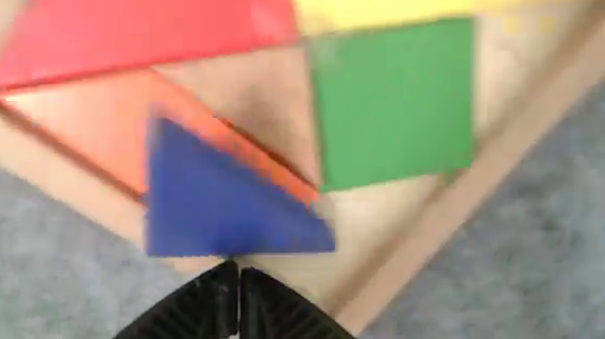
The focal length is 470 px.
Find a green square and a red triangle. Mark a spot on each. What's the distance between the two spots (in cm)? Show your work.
Green square: at (392, 86), depth ≈ 11.0 cm
Red triangle: at (110, 10), depth ≈ 10.1 cm
Offset across the image ≈ 6.3 cm
Depth offset = 11.0 - 10.1 = 0.9 cm
Total distance = √(offset across the image² + depth offset²) = √(6.3² + 0.9²) = 6.4 cm
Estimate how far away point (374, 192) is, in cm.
12.5
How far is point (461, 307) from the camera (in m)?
0.140
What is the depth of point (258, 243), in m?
0.117
